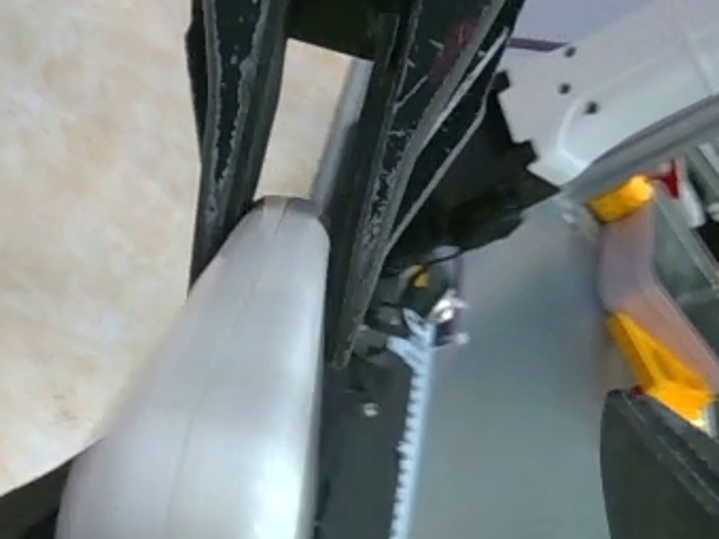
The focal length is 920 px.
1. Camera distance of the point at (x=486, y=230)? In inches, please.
It's roughly 22.4 inches from the lens.
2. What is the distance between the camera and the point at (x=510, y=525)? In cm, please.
I'd say 63.8 centimetres.
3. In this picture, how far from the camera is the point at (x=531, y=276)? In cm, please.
Approximately 81.9 centimetres.
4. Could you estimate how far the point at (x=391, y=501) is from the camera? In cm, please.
Depth: 54.4 centimetres.
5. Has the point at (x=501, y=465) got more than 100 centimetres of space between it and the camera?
no
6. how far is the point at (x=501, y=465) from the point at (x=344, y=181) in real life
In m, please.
It comes to 0.235 metres.
